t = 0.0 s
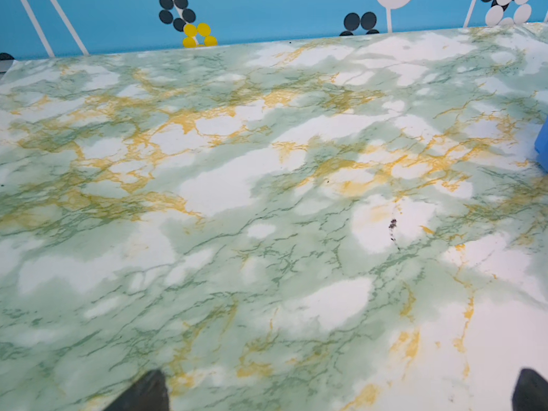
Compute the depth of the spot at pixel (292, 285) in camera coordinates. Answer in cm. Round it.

20

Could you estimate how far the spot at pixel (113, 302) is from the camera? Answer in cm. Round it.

21

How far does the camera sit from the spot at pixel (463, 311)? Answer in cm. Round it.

18

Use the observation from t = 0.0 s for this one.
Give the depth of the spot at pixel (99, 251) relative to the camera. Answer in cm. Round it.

23

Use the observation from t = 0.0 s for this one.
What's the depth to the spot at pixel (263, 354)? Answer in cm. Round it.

18

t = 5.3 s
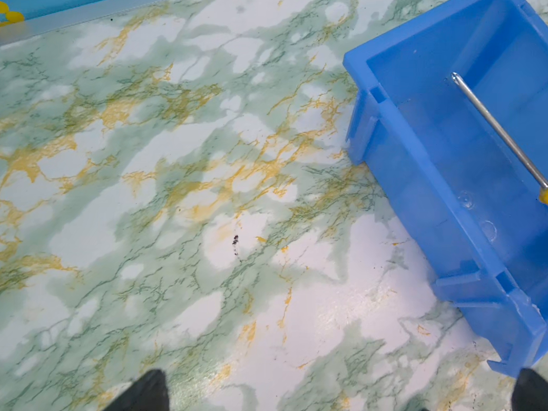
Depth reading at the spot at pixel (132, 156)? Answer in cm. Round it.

34

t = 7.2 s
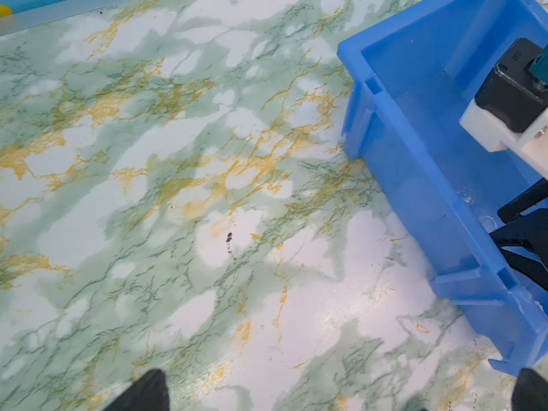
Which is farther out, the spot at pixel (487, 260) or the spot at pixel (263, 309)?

spot at pixel (263, 309)

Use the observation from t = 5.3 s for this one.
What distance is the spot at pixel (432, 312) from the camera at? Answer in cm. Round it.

30

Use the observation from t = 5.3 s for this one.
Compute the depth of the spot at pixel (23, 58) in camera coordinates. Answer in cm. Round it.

36

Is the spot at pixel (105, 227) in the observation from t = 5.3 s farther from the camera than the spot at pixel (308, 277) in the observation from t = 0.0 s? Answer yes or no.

Yes.

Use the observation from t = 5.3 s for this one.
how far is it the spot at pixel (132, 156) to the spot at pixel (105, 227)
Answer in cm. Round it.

6

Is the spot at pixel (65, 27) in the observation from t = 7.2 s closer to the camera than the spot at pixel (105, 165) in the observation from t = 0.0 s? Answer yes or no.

No.

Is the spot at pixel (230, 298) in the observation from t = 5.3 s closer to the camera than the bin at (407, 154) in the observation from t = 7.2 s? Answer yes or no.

No.

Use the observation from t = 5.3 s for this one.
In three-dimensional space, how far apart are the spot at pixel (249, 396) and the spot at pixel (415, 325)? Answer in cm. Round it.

15

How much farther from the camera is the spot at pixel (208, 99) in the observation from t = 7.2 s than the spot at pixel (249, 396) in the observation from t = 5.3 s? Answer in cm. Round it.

5

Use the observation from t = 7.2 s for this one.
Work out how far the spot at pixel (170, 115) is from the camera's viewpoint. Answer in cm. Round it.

34

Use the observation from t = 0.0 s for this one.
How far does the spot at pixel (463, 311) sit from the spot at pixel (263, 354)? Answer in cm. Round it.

11

